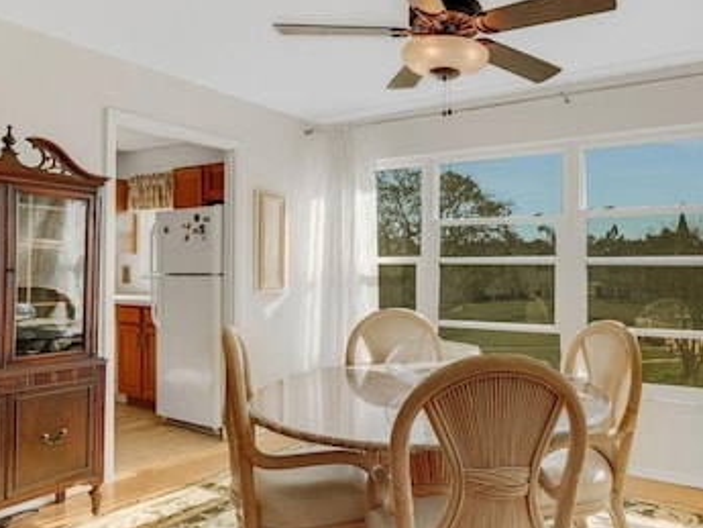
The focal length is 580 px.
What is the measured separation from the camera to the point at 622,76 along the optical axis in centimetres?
341

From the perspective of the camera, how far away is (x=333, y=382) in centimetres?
260

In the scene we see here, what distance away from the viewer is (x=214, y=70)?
3860 millimetres

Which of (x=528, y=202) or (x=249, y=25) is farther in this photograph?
(x=528, y=202)

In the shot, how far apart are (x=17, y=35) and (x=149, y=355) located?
2936mm

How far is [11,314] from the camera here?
2965mm

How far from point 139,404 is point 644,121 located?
16.1 ft

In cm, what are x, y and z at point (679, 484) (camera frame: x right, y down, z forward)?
(194, 131, 314)

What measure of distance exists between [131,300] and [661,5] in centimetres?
486

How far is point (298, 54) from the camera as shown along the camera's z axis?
3.47 meters

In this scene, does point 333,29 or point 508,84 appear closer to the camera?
point 333,29

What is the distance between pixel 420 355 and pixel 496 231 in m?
1.39

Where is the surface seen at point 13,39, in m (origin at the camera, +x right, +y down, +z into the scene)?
(-1.68, -1.14, 3.27)

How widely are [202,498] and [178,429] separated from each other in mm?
1614

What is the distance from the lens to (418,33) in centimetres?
217

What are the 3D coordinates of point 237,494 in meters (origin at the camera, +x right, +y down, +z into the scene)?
(-0.37, 0.79, 2.07)

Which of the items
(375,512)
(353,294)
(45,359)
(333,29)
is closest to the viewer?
(375,512)

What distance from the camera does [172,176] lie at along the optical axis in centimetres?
564

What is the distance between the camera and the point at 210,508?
3.18 m

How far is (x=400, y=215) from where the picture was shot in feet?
15.4

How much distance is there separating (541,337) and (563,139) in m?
1.36

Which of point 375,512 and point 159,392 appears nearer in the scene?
point 375,512

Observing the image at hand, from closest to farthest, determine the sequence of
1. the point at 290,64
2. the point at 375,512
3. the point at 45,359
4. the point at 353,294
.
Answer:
1. the point at 375,512
2. the point at 45,359
3. the point at 290,64
4. the point at 353,294
